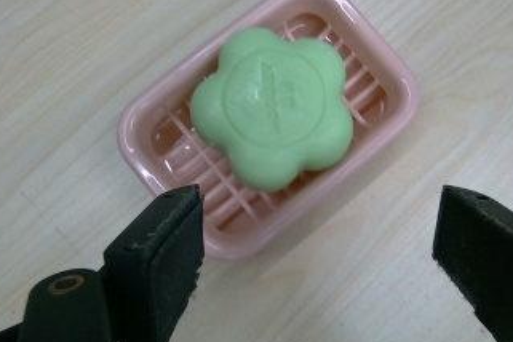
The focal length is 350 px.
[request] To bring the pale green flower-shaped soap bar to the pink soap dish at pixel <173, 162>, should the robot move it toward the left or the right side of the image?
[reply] Left
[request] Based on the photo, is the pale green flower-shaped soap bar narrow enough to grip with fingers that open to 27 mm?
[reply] No
